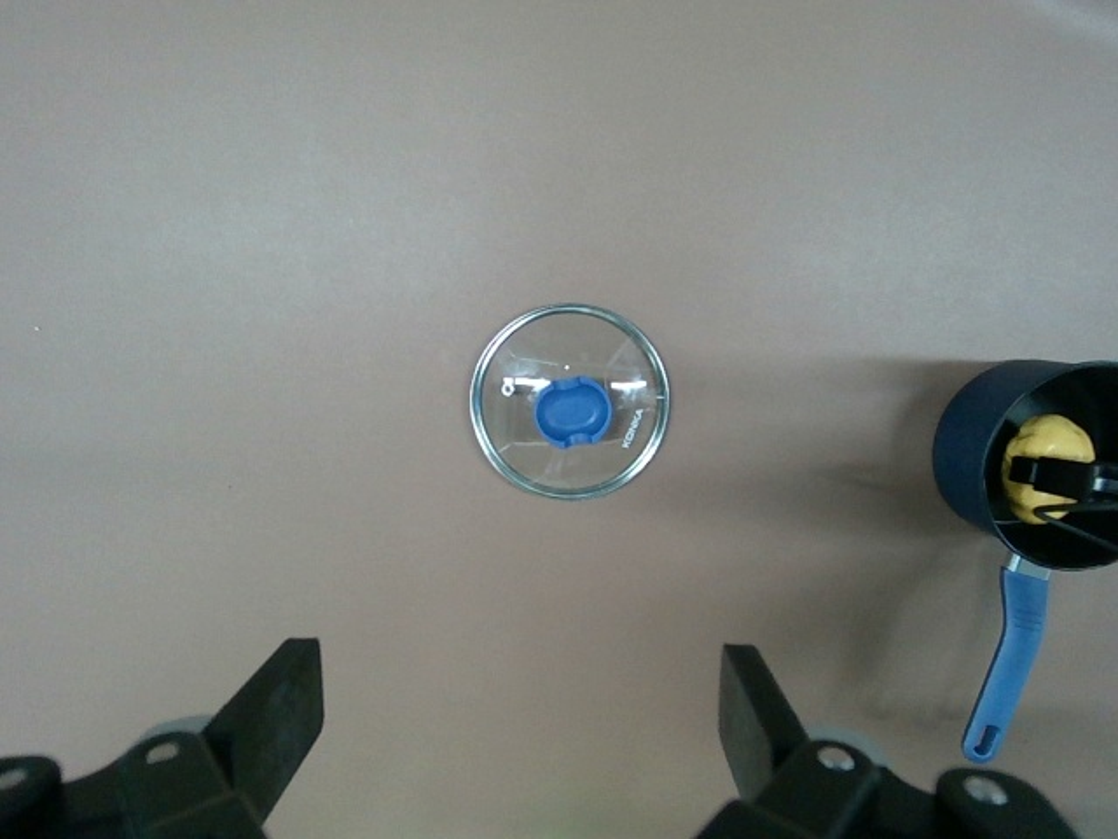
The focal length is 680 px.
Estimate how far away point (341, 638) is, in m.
0.634
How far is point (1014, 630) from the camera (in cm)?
54.7
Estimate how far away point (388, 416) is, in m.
0.598
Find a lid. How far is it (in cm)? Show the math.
Pixel: (568, 392)
Edge pixels: (470, 402), (668, 402)
Apparent size = 668 - 470 = 198 px
True size ≈ 17.4 cm
Depth = focal length * true size / apparent size = 680 * 17.4 / 198 = 59.8 cm
